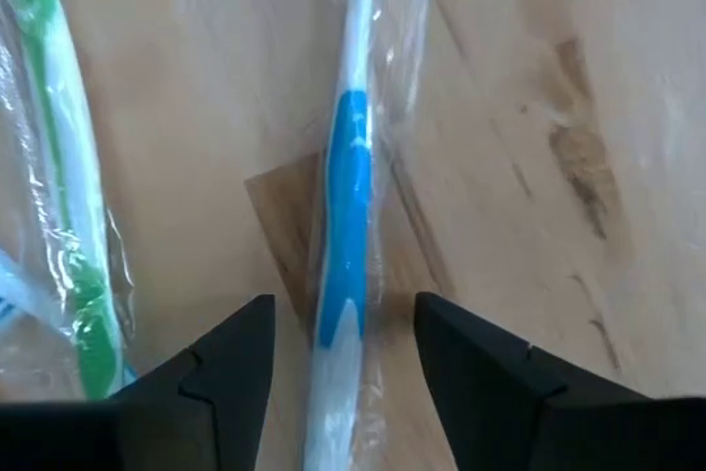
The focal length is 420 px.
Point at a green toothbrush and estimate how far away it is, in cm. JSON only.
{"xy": [63, 117], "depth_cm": 10.5}
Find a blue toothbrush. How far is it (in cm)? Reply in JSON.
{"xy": [348, 182], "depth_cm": 10.1}
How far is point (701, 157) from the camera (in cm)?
10.4
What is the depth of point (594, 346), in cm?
11.2
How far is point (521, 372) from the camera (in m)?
0.064
